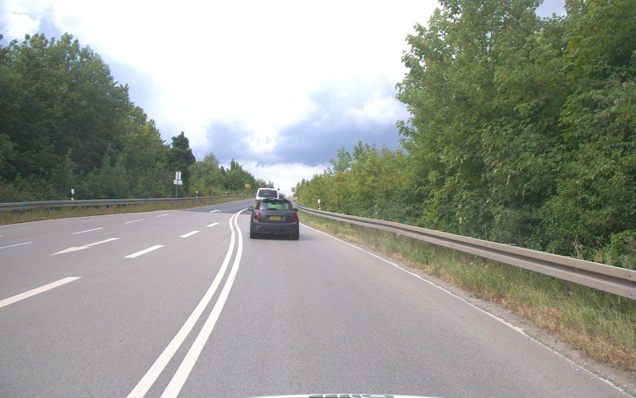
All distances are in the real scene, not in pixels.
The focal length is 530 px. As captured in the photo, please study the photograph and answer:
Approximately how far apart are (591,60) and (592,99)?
122cm

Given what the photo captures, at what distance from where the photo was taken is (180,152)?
54.2 m

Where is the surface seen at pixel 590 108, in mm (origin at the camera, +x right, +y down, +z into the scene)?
(5049, -1565, 10094)

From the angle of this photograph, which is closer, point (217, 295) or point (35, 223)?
point (217, 295)

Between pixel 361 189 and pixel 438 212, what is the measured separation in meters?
8.31

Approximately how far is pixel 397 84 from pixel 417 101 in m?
1.83

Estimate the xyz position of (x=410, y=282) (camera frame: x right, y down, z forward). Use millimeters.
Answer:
(1614, 1510, 9839)

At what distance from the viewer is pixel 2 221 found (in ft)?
71.8

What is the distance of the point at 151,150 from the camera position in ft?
185

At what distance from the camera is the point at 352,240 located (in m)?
18.9

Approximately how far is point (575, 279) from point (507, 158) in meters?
5.33

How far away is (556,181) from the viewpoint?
35.4ft

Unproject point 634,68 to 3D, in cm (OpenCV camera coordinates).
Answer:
(671, -261, 1154)

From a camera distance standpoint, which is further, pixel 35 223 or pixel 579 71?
pixel 35 223

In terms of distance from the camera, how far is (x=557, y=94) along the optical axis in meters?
10.5

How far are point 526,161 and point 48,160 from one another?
3103cm

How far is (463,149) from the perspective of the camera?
14879 millimetres

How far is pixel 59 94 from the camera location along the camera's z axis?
38.5 metres

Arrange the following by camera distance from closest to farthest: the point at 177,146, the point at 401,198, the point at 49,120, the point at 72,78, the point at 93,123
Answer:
the point at 401,198 → the point at 49,120 → the point at 72,78 → the point at 93,123 → the point at 177,146

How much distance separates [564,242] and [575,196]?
885 millimetres

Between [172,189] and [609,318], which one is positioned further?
[172,189]

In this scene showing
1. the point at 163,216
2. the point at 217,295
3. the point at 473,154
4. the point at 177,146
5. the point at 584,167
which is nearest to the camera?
the point at 217,295

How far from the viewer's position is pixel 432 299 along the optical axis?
26.5 ft
